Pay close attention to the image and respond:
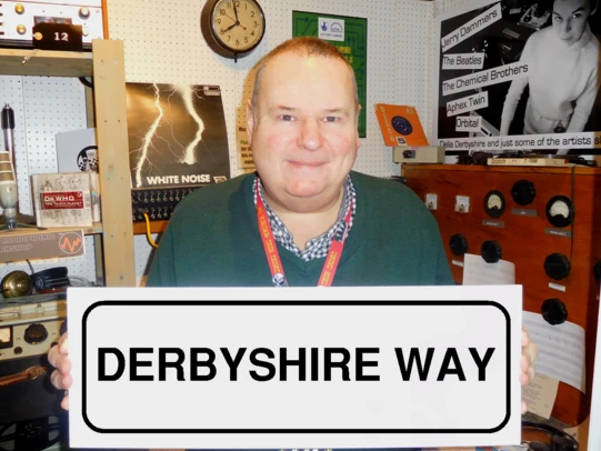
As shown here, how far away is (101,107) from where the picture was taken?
4.55ft

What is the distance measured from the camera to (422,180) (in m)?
2.27

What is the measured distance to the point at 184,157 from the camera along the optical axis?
1.88 m

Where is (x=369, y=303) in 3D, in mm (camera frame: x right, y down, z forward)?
(135, 155, 900)

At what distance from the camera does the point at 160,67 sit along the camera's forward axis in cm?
196

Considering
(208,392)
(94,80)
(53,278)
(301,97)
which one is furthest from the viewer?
(53,278)

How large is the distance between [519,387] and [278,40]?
185 centimetres

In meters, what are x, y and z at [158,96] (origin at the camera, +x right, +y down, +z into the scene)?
(-0.61, -0.55, 1.89)

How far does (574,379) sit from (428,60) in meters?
1.74

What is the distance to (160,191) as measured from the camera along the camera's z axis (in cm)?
183

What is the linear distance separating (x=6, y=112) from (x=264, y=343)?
148 cm

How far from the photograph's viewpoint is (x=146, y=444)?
34.8 inches

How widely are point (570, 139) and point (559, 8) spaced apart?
53 cm

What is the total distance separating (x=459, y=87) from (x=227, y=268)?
1757 millimetres

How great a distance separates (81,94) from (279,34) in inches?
38.1

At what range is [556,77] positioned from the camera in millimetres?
1851

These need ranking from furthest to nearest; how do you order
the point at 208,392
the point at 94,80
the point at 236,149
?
the point at 236,149, the point at 94,80, the point at 208,392

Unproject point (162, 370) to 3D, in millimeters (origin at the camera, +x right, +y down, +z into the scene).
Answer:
(-271, 284, 877)

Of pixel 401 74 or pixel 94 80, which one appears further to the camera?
pixel 401 74

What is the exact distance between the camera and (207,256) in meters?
1.18

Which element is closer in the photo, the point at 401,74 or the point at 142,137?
the point at 142,137

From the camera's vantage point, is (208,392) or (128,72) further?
(128,72)

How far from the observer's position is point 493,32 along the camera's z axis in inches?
83.5
